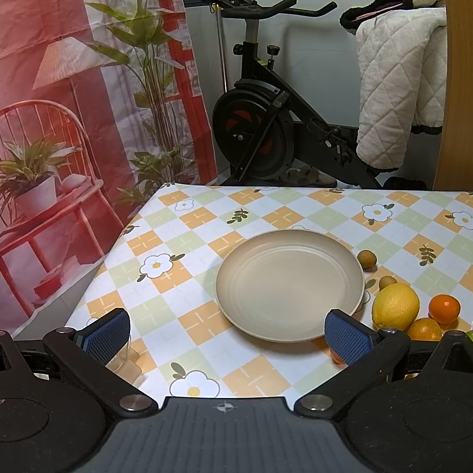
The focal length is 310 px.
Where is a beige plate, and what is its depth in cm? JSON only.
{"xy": [279, 283], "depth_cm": 41.2}
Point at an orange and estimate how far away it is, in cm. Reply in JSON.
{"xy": [444, 309], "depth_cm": 29.5}
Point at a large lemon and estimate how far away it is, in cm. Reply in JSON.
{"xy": [396, 305], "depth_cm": 30.0}
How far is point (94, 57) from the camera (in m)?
0.739
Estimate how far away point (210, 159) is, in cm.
124.7
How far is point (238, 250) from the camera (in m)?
0.448
